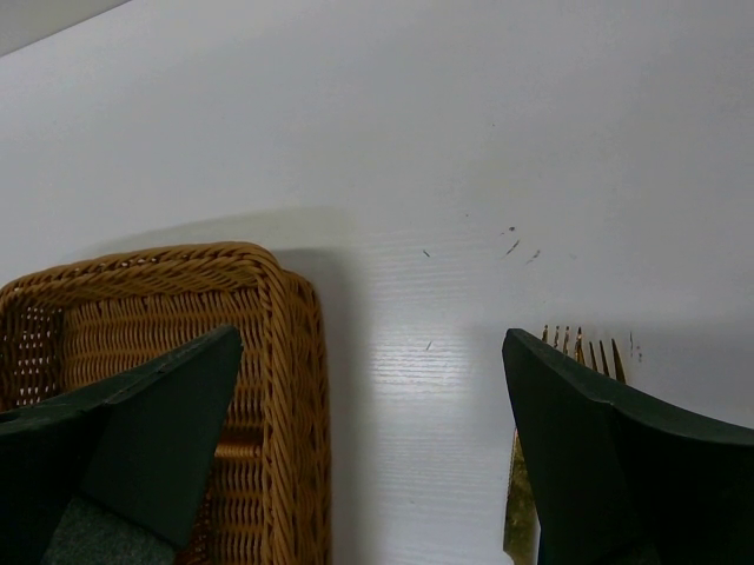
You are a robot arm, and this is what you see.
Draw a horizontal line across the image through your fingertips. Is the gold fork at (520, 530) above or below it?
Below
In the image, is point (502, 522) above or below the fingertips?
Below
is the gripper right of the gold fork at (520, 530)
Nope
